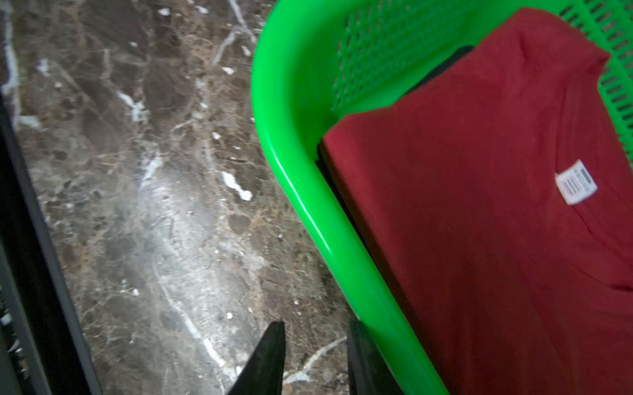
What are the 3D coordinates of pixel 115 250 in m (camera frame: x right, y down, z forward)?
(-0.156, 0.035, 0.174)

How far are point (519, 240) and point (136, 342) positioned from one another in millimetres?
274

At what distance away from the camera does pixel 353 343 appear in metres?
0.079

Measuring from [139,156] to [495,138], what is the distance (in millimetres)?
259

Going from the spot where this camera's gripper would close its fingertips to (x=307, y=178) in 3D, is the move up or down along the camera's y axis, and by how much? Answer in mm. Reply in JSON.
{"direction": "up", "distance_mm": 59}

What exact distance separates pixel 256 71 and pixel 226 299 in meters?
0.156

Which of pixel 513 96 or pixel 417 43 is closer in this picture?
pixel 513 96

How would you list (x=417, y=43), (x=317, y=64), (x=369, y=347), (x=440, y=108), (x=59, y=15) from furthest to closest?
(x=59, y=15), (x=417, y=43), (x=440, y=108), (x=317, y=64), (x=369, y=347)

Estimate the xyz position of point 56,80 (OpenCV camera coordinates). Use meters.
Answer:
(-0.210, -0.093, 0.181)

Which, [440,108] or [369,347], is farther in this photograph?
[440,108]

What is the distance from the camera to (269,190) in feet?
0.615

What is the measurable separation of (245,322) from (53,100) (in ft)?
0.748

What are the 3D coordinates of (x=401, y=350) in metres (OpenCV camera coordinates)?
(0.033, 0.053, 0.084)

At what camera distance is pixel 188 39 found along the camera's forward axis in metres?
0.193

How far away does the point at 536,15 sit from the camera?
0.135 metres

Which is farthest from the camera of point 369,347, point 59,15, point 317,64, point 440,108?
point 59,15

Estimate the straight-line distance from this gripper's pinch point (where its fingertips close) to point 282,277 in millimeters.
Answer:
91

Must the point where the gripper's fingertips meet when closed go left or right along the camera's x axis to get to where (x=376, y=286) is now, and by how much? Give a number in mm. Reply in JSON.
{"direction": "right", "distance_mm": 24}

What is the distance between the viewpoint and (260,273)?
0.593ft

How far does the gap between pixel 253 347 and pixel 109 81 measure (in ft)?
0.775

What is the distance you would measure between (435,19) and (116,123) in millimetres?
254

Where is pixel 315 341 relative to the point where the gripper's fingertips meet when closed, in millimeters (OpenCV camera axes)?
(1, 55, 84)

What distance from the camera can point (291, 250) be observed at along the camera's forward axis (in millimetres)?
184

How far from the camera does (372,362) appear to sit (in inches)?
2.68

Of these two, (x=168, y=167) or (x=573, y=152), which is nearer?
(x=573, y=152)

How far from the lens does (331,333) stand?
7.11 inches

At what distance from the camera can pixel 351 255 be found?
87 mm
